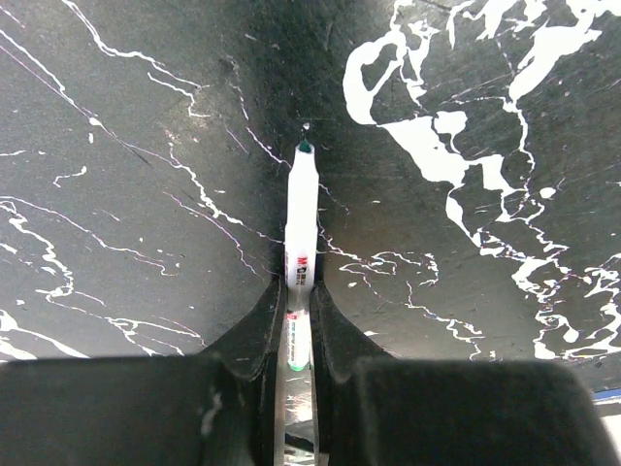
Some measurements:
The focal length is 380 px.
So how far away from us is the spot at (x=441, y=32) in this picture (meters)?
0.078m.

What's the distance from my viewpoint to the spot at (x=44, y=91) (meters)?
0.087m.

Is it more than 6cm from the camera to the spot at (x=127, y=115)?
Yes.

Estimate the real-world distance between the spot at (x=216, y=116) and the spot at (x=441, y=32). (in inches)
2.1in.

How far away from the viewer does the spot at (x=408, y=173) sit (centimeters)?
10.7cm.

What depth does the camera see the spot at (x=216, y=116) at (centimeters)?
9.3cm.

